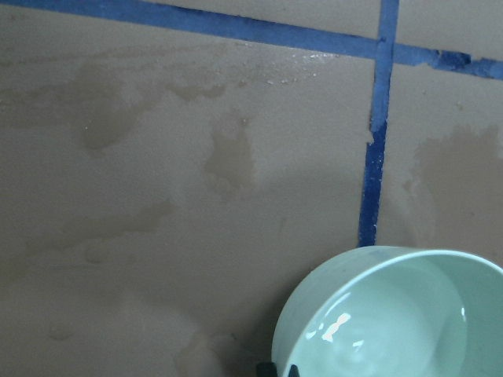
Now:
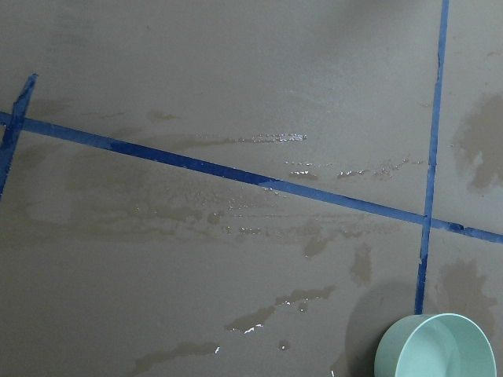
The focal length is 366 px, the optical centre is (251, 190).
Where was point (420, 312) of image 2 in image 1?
[373, 238]
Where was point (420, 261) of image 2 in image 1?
[371, 138]
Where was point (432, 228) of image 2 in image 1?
[398, 66]
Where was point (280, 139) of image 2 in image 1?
out of view
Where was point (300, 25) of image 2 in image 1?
out of view
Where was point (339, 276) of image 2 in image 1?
[176, 184]
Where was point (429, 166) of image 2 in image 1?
out of view
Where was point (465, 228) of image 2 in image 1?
[475, 60]
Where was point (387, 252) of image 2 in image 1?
[291, 124]
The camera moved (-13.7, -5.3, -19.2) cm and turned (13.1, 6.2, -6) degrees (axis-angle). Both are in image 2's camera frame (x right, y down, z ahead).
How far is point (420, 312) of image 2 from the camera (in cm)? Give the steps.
Same point in image 1: (373, 238)
Lens distortion: small
Corrected for the turn = (373, 238) rotated by (-13.1, -6.2, 6) degrees = (326, 336)
Disparity in x = 326 − 420 = -94 px
Pixels from centre = 326 − 251 = 75 px
Depth = (focal length × move right − pixels from centre × move ahead) ÷ disparity = (366 × (-13.7) − 75 × (-19.2)) ÷ (-94) = (-5014.2 − (-1440)) ÷ (-94) = -3574.2 ÷ (-94) = 38.0 cm
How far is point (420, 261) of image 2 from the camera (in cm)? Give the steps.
Same point in image 1: (371, 138)
Lens distortion: small
Corrected for the turn = (371, 138) rotated by (-13.1, -6.2, 6) degrees = (328, 233)
Disparity in x = 328 − 420 = -92 px
Pixels from centre = 328 − 251 = 77 px
Depth = (focal length × move right − pixels from centre × move ahead) ÷ disparity = (366 × (-13.7) − 77 × (-19.2)) ÷ (-92) = (-5014.2 − (-1478.4)) ÷ (-92) = -3535.8 ÷ (-92) = 38.4 cm
